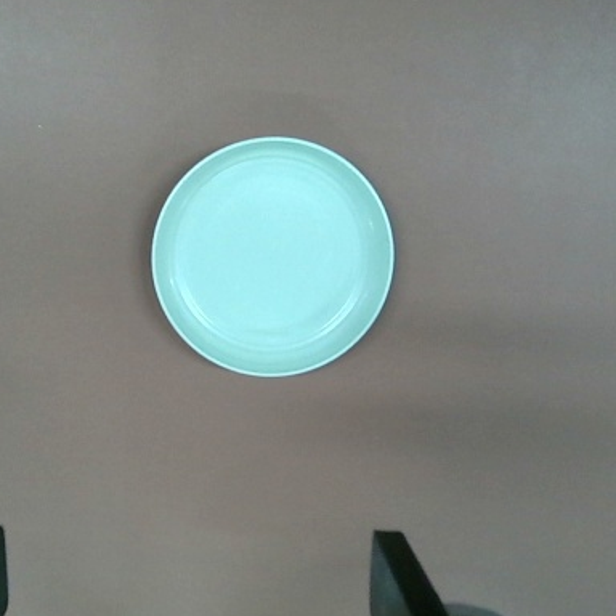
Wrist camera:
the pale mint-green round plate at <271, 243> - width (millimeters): 197
